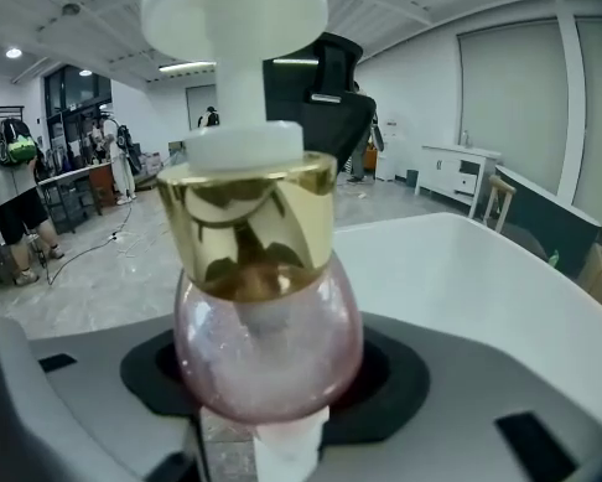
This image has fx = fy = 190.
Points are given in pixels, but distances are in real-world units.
distance the point at (284, 88) to the point at (139, 73)	5.28 metres
distance the point at (418, 157) to the point at (124, 91)	7.24 metres
distance the point at (181, 112) to the point at (361, 169)	4.85 metres
